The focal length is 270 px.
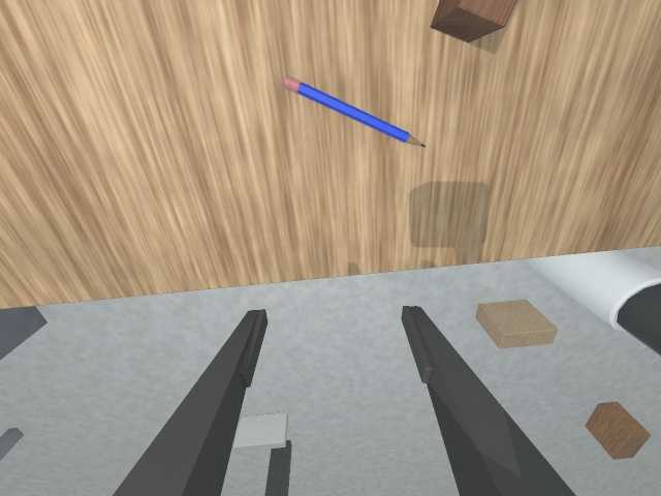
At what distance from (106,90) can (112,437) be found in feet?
9.194

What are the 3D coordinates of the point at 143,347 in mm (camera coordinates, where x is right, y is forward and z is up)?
(-1137, 1636, -604)

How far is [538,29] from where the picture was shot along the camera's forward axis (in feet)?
0.736

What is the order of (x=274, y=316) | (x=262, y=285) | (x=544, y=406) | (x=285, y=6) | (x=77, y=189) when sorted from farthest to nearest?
1. (x=544, y=406)
2. (x=274, y=316)
3. (x=262, y=285)
4. (x=77, y=189)
5. (x=285, y=6)

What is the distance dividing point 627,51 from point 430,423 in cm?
250.5

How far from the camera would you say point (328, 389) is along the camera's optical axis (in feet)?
6.190

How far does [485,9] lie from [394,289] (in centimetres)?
142.0

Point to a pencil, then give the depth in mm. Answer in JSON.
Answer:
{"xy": [348, 111], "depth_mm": 239}

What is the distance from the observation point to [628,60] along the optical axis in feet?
0.779

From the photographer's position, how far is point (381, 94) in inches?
9.50

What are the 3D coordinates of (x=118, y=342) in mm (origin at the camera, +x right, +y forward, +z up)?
(-1266, 1609, -563)

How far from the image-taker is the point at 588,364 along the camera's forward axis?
1882 mm

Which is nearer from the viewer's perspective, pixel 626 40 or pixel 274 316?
pixel 626 40

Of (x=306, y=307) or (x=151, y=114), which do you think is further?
(x=306, y=307)

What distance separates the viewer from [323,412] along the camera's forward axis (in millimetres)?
2009

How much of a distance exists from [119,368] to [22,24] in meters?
2.080

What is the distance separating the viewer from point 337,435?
2.153 metres

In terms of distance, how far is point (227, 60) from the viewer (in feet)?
0.739
